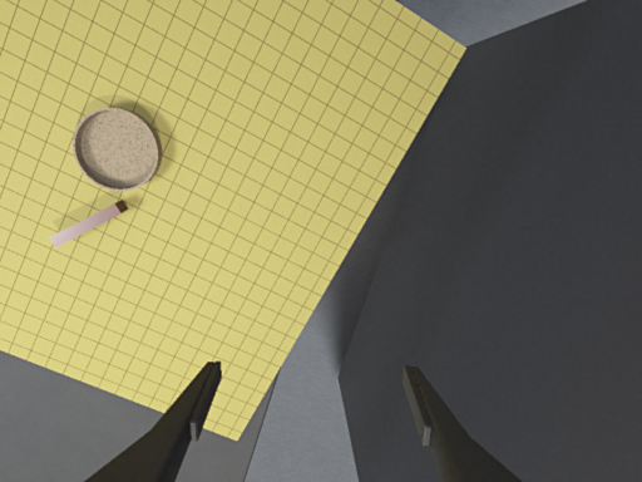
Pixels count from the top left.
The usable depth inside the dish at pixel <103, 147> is 10 mm.
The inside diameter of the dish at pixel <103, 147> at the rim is 62 mm.
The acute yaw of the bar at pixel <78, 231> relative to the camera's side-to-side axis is 26°.
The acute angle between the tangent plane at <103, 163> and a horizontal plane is 0°.
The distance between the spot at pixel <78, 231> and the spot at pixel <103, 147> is 72 mm.
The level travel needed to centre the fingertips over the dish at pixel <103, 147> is 155 mm.
